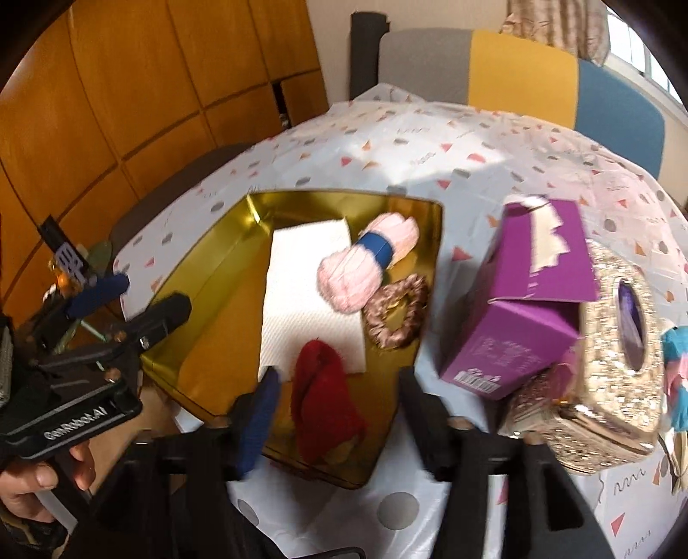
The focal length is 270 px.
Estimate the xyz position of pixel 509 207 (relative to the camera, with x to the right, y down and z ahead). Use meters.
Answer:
(0.113, -0.062, 0.140)

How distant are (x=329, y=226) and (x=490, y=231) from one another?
0.211 metres

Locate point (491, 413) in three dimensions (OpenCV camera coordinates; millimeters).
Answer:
(126, 93, 175)

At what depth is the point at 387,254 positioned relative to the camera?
249 millimetres

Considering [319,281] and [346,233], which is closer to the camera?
[319,281]

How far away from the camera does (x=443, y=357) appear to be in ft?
0.699

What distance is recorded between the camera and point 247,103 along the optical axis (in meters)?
0.874

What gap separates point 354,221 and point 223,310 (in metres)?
0.192

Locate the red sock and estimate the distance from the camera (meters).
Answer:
(323, 409), 0.165 meters

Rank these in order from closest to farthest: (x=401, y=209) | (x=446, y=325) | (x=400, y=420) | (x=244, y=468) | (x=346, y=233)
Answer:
(x=244, y=468), (x=400, y=420), (x=446, y=325), (x=401, y=209), (x=346, y=233)

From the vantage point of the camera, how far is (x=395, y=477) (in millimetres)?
161

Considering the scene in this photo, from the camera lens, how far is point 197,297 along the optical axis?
305mm

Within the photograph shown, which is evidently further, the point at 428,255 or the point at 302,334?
the point at 428,255

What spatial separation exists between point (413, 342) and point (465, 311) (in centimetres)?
6.1

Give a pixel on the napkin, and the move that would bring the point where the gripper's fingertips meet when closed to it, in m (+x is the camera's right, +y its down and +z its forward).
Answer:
(301, 301), offset (-0.037, -0.035, 0.131)

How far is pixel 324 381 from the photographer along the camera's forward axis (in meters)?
0.178

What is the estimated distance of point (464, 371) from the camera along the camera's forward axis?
0.170 metres

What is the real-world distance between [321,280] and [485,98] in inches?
34.65

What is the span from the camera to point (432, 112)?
19.21 inches
